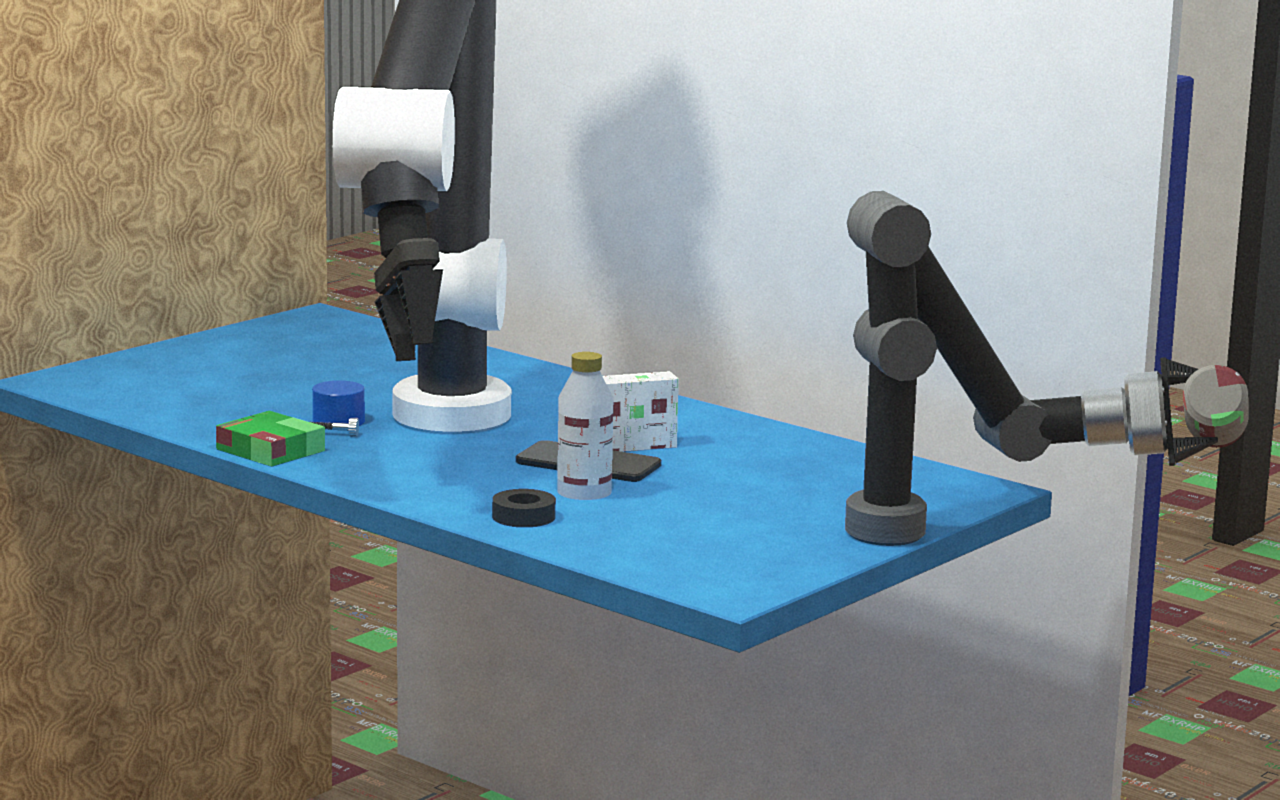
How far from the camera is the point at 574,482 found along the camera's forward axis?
106.26 inches

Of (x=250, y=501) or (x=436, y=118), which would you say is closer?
(x=436, y=118)

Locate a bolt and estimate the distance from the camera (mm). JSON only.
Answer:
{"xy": [343, 426], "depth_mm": 2883}

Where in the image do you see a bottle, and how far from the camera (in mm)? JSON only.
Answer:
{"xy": [585, 431], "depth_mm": 2682}

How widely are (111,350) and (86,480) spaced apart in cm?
15.5

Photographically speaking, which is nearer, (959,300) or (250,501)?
(959,300)

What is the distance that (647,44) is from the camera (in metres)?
3.190

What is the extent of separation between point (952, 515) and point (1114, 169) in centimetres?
41.8

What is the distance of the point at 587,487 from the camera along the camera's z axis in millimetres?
2699

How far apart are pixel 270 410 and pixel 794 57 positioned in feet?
2.306

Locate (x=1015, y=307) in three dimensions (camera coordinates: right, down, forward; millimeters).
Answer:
(403, -99, 2930)

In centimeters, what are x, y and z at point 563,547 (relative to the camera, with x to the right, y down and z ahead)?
(-7.2, 13.9, 256.7)

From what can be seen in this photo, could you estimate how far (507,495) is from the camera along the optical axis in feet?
8.696

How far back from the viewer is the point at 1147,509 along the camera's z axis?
3909 mm

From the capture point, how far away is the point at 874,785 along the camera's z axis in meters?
3.195

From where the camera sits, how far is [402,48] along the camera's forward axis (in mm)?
2705

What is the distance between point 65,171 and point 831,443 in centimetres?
92.0

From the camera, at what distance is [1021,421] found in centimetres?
269.8
